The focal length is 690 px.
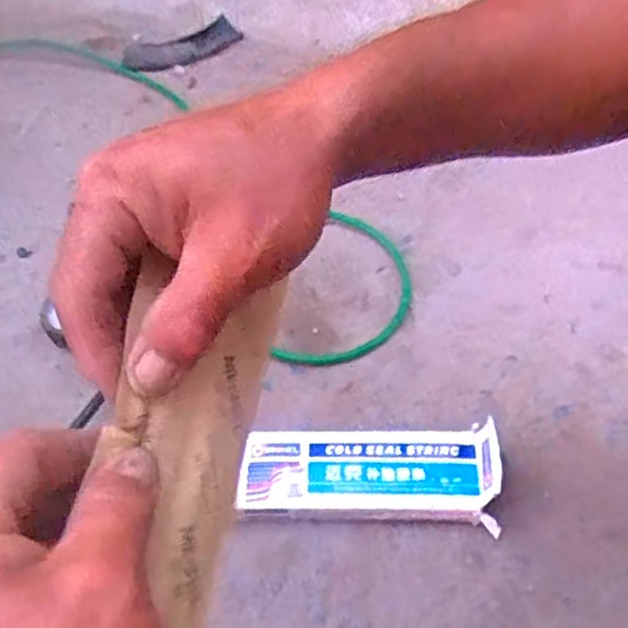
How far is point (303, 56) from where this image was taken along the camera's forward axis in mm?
1093

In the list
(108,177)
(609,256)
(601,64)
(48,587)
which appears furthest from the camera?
(609,256)

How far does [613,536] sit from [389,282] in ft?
1.123

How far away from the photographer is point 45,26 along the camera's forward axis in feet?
3.677

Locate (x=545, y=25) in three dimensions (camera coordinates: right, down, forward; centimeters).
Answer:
(10.7, -13.3, 32.1)

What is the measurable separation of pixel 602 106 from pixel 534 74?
0.051 meters

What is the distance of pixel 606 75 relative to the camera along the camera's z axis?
0.333 m

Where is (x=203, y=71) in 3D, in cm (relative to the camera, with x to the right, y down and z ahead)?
(-16.2, -35.7, 104.3)

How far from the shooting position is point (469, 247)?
772 millimetres

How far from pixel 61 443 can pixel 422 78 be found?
0.655 ft

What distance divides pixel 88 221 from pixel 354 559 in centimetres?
44.7

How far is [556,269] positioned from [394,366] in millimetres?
218

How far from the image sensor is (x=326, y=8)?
1075mm

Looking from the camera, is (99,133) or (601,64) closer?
(601,64)

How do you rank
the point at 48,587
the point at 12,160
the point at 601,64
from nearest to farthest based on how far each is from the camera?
the point at 48,587, the point at 601,64, the point at 12,160

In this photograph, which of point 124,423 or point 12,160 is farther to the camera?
point 12,160

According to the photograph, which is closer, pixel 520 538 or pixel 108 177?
pixel 108 177

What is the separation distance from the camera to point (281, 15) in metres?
1.086

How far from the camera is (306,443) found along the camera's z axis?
2.038ft

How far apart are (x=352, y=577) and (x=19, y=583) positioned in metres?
0.447

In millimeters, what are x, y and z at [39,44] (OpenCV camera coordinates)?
(-414, -404, 1074)

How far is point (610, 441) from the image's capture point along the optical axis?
2.068 ft

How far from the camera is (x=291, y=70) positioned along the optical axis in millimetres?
1095
